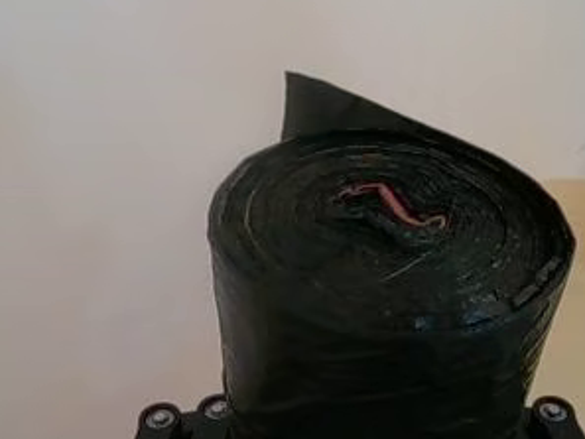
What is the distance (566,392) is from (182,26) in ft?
1.25

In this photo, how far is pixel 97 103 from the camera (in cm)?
24.7

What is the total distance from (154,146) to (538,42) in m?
0.34

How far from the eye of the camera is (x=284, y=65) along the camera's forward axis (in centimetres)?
31.9

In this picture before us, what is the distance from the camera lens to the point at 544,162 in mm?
620

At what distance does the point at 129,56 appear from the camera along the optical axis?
25.1cm

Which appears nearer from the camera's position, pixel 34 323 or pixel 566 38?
pixel 34 323

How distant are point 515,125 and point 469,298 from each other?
46.4 centimetres

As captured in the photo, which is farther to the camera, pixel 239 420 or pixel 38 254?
pixel 38 254

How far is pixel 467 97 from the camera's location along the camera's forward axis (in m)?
0.47

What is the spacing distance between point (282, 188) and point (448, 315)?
37mm

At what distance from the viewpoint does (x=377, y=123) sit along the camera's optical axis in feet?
0.46

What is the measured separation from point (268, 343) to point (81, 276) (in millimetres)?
168

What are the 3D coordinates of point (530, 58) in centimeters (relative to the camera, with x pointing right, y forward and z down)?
(16.1, 52.3, -10.8)

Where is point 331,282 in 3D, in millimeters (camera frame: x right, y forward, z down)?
(6, 107, 9)

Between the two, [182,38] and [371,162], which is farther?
[182,38]

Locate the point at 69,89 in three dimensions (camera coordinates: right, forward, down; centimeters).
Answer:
(-6.6, 23.7, -3.8)

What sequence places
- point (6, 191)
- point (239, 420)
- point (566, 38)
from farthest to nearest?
point (566, 38) > point (6, 191) > point (239, 420)

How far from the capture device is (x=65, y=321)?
0.26 m

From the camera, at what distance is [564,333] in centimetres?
56.0

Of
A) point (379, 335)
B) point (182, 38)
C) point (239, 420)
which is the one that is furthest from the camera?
point (182, 38)

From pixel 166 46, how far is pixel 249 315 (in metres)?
0.17

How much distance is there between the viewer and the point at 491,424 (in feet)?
0.38
